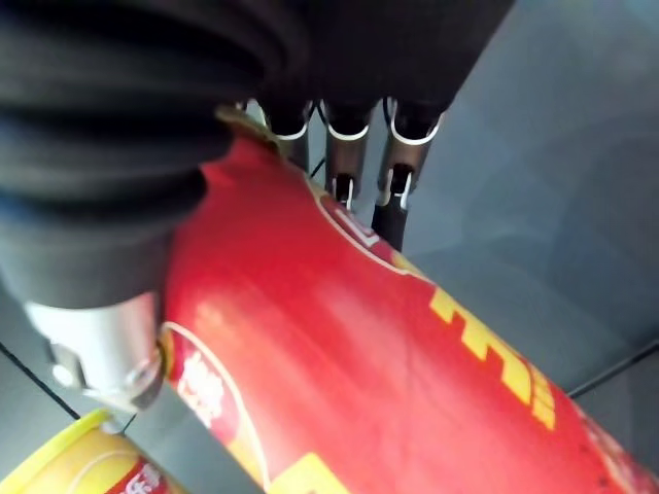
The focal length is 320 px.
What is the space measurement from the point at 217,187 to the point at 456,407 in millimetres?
76

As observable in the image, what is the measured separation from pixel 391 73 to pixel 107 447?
0.210 meters

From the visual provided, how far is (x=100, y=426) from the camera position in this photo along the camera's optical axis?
0.573 ft

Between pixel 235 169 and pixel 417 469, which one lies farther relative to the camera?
pixel 235 169

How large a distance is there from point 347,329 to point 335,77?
0.054 m

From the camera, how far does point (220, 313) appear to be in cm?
7.3

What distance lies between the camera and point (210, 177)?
3.35 inches

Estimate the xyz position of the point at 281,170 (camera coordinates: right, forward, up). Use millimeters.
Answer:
(-9, 93, 27)

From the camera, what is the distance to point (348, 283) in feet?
0.255

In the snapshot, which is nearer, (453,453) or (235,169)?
(453,453)

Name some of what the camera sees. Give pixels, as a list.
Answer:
- red canister [340,350]
- yellow-topped canister [82,462]

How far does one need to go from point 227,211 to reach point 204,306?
0.080 feet

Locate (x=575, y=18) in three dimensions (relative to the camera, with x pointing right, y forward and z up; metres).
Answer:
(0.127, 0.156, 0.119)

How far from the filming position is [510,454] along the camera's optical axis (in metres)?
0.067

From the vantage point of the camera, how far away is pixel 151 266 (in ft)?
0.198

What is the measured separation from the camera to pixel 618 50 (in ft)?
0.515

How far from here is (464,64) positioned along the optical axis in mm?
68
